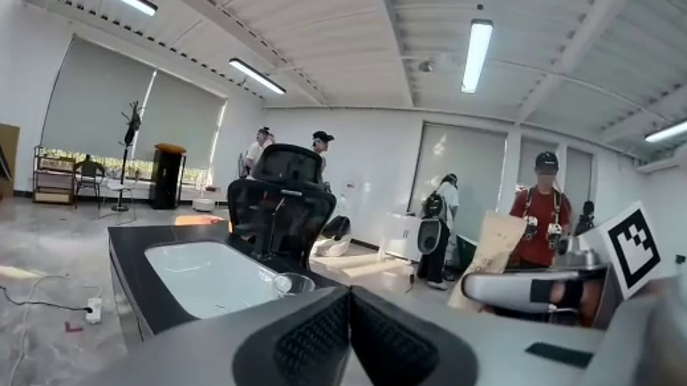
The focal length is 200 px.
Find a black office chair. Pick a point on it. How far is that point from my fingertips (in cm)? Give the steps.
Where the fingertips would meet: pixel (364, 282), depth ≈ 11.0 cm
Black office chair: pixel (281, 202), depth ≈ 88.4 cm
Forward = object depth - fingertip depth = 88.4 - 11.0 = 77.4 cm
Right of the fingertips ≈ -32.1 cm
Down from the fingertips ≈ 0.0 cm
Distance = √(forward² + right² + down²) = √(77.4² + (-32.1)² + 0.0²) = 83.8 cm
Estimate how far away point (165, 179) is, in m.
2.774
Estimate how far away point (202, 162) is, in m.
3.685
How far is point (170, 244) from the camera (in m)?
0.547
